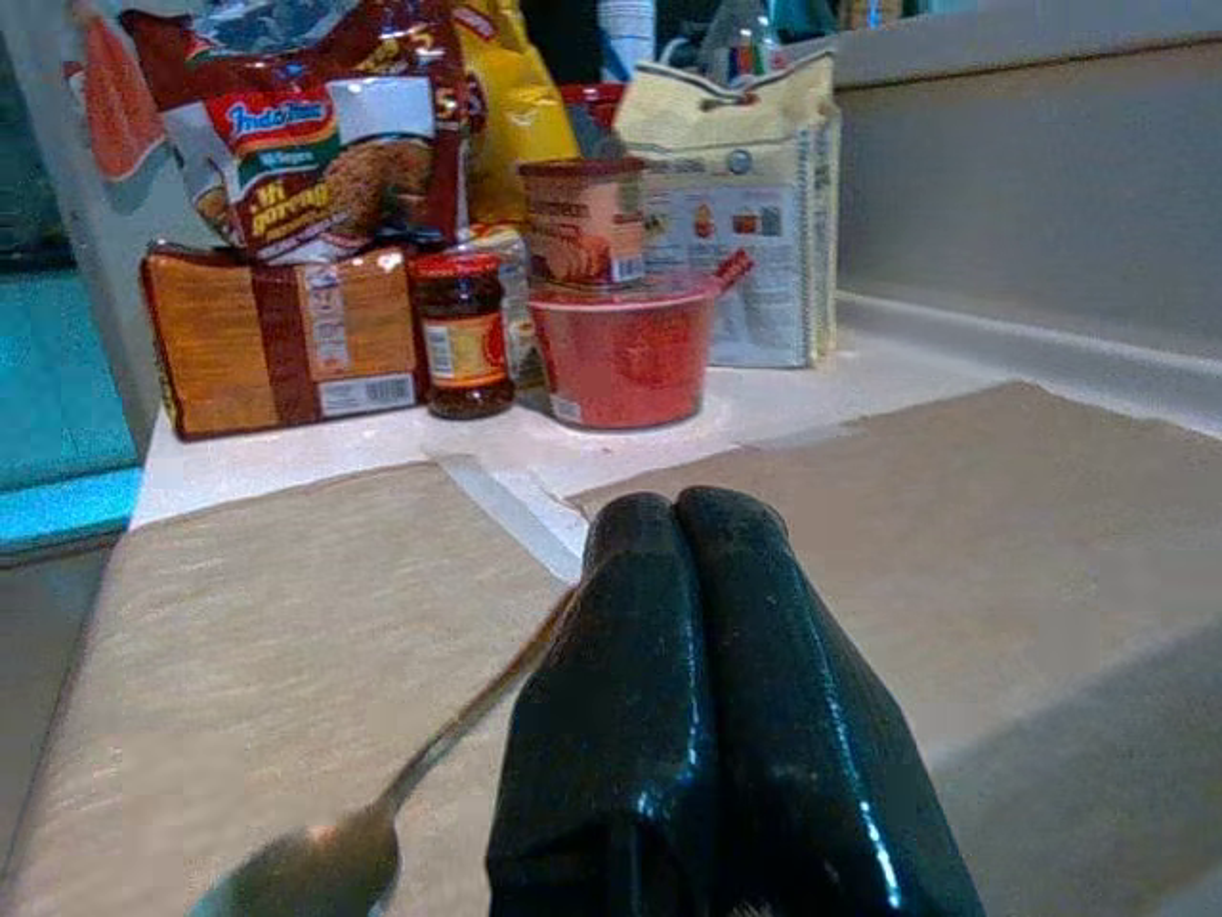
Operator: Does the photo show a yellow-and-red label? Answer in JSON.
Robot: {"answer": true}
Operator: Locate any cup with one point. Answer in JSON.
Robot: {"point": [621, 360]}
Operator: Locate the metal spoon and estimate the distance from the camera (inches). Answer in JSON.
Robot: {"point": [384, 805], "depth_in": 8.4}
